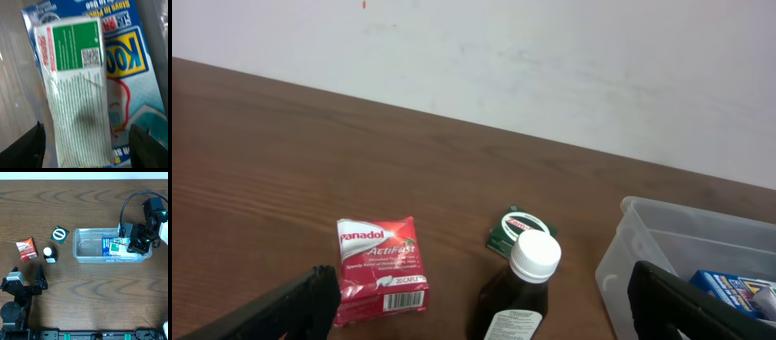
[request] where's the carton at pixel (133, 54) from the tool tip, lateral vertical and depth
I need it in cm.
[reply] right 4.1cm, then up 3.1cm, then forward 6.6cm
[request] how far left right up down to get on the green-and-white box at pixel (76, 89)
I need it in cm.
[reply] left 0.8cm, then up 1.3cm
